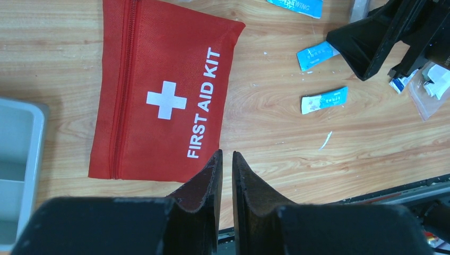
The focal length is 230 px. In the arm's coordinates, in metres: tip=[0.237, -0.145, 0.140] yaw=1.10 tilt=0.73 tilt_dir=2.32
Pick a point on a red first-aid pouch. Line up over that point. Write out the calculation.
Red first-aid pouch: pixel (169, 44)
Going straight down, the gripper lands at: (200, 127)
Error right in the image ≈ -0.029 m
Error up in the image ≈ 0.079 m
Image right, in the arm's axes = (cos(yaw), sin(yaw)) = (cos(1.10), sin(1.10)) = (0.454, 0.891)
Image up, in the arm's axes = (-sin(yaw), cos(yaw)) = (-0.891, 0.454)
Move = error right · image right + error up · image up = -0.029 · (0.454, 0.891) + 0.079 · (-0.891, 0.454) = (-0.084, 0.010) m
Goal = tip + move = (0.237, -0.145) + (-0.084, 0.010) = (0.153, -0.135) m
Distance to move = √((-0.084)² + 0.010²) = 0.085 m
Lined up to begin with (within 0.02 m)? 0.085 ≥ 0.02, so no
